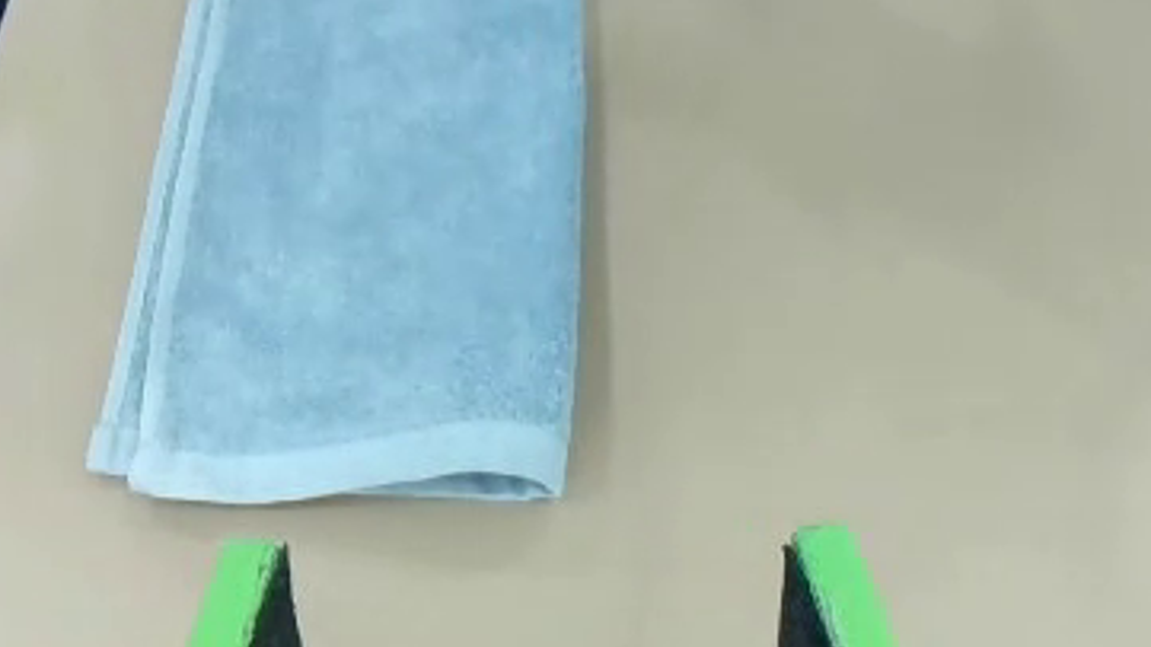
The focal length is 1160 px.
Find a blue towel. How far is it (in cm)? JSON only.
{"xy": [355, 282], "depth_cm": 43.2}
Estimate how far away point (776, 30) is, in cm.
48.1
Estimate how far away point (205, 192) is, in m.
0.455
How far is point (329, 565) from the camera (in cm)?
38.5
